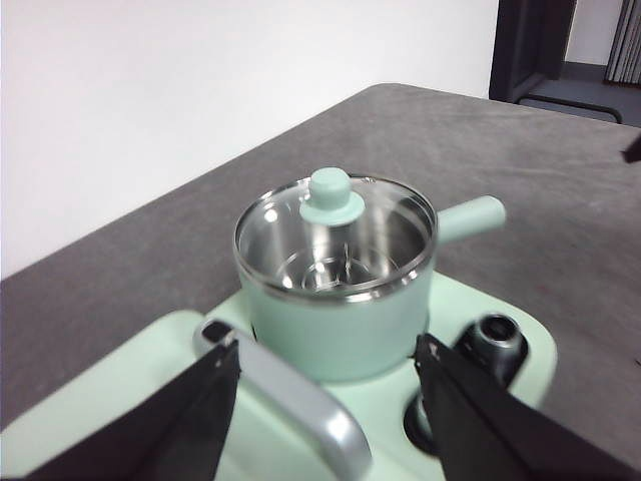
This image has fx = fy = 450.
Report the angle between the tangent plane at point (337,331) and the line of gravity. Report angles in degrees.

Approximately 2 degrees.

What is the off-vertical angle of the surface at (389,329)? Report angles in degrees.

Approximately 0 degrees.

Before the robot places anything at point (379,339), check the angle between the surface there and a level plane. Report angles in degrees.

Approximately 89 degrees.

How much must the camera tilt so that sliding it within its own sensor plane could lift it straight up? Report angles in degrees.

Approximately 37 degrees.

